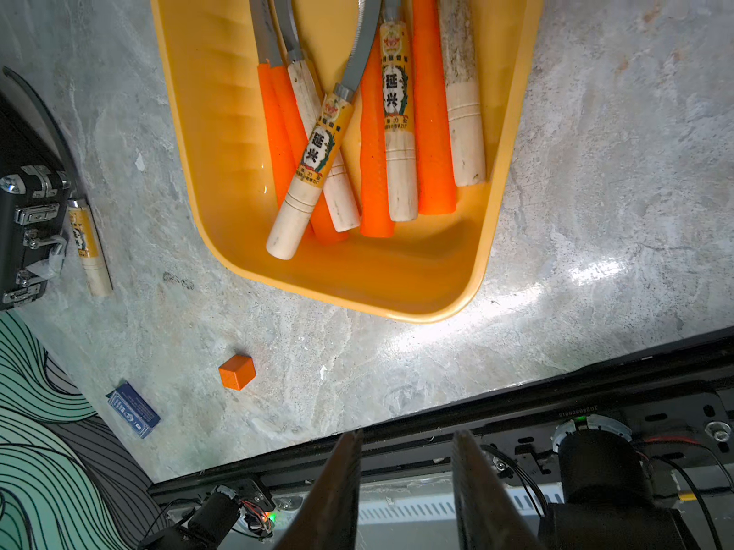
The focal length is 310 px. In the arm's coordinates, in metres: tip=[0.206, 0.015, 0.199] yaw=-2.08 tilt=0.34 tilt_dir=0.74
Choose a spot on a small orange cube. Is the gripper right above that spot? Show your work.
Small orange cube: at (237, 371)
Where the gripper would land: (461, 286)
Error right in the picture ≈ -0.284 m
Error up in the picture ≈ -0.172 m
Picture right, in the arm's axes = (cos(yaw), sin(yaw)) = (cos(-2.08), sin(-2.08)) = (-0.487, -0.873)
Picture up, in the arm's axes = (-sin(yaw), cos(yaw)) = (0.873, -0.487)
Move = error right × picture right + error up × picture up = -0.284 × (-0.487, -0.873) + (-0.172) × (0.873, -0.487) = (-0.012, 0.332) m
Target = tip + move = (0.206, 0.015) + (-0.012, 0.332) = (0.194, 0.347) m
Distance to move = √((-0.012)² + 0.332²) = 0.332 m
Lined up (within 0.02 m)? 0.332 ≥ 0.02, so no
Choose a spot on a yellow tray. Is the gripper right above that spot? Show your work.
Yellow tray: at (412, 277)
Where the gripper would land: (461, 286)
Error right in the picture ≈ -0.046 m
Error up in the picture ≈ -0.014 m (measured parallel to the ground, though from here the point appears above the landing spot)
Picture right, in the arm's axes = (cos(yaw), sin(yaw)) = (cos(-2.08), sin(-2.08)) = (-0.487, -0.873)
Picture up, in the arm's axes = (-sin(yaw), cos(yaw)) = (0.873, -0.487)
Move = error right × picture right + error up × picture up = -0.046 × (-0.487, -0.873) + (-0.014) × (0.873, -0.487) = (0.010, 0.047) m
Target = tip + move = (0.206, 0.015) + (0.010, 0.047) = (0.216, 0.062) m
Distance to move = √(0.010² + 0.047²) = 0.048 m
Lined up (within 0.02 m)? 0.048 ≥ 0.02, so no
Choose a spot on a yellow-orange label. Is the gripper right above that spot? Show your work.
Yellow-orange label: at (326, 136)
Where the gripper would land: (461, 286)
Error right in the picture ≈ -0.110 m
Error up in the picture ≈ 0.089 m
Picture right, in the arm's axes = (cos(yaw), sin(yaw)) = (cos(-2.08), sin(-2.08)) = (-0.487, -0.873)
Picture up, in the arm's axes = (-sin(yaw), cos(yaw)) = (0.873, -0.487)
Move = error right × picture right + error up × picture up = -0.110 × (-0.487, -0.873) + 0.089 × (0.873, -0.487) = (0.131, 0.053) m
Target = tip + move = (0.206, 0.015) + (0.131, 0.053) = (0.337, 0.068) m
Distance to move = √(0.131² + 0.053²) = 0.141 m
Lined up (within 0.02 m)? 0.141 ≥ 0.02, so no
